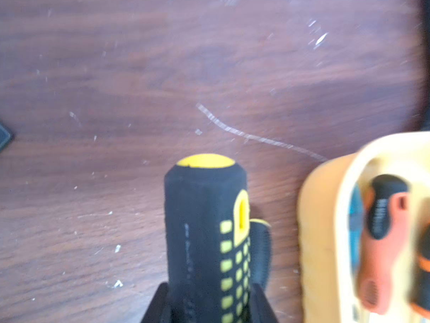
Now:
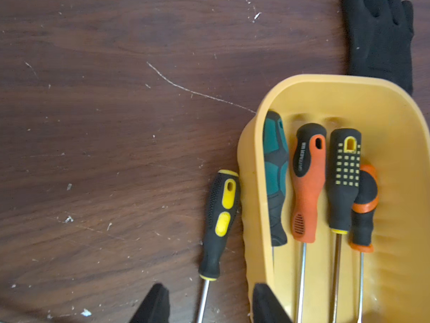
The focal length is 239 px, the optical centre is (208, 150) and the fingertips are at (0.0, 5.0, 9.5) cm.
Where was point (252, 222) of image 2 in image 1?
[324, 300]
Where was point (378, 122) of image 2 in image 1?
out of view
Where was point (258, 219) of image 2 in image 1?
[334, 299]
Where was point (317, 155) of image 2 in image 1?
[400, 218]
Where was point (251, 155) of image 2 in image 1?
[326, 228]
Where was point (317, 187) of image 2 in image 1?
[397, 253]
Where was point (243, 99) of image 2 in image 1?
[305, 141]
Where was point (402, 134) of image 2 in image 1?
out of view
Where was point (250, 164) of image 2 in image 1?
[323, 237]
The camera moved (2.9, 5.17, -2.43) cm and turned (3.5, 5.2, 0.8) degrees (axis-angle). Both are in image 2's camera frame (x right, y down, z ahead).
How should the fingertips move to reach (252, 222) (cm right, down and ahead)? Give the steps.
In image 1: (324, 300)
Lens distortion: small
Corrected for the turn = (324, 300) rotated by (-3.5, -5.2, -0.8) degrees = (304, 313)
Shift in y = 313 - 222 = 91 px
Pixels from centre = 313 - 150 = 163 px
Depth = (focal length × move down - pixels from centre × move ahead) / shift = (239 × 5.17 - 163 × (-2.43)) / 91 = (1235.63 - (-396.09)) / 91 = 1631.72 / 91 = 17.9 cm
Right of the camera ≈ 3.4 cm
Down from the camera ≈ 5.0 cm
Offset = (right, down, depth) - fingertips = (3.4, 5.0, 17.9) - (0.0, 5.0, 9.5) = (3.4, 0.0, 8.4) cm
Would the fingertips close on that exact spot? no
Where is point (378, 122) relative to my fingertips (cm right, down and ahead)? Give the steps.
In image 1: out of view, so can't triangulate
Estimated depth ≈ 23.5 cm
Right of the camera ≈ 16.8 cm
Down from the camera ≈ -2.6 cm
Offset = (right, down, depth) - fingertips = (16.8, -2.6, 23.5) - (0.0, 5.0, 9.5) = (16.8, -7.6, 14.0) cm
Would the fingertips close on that exact spot? no
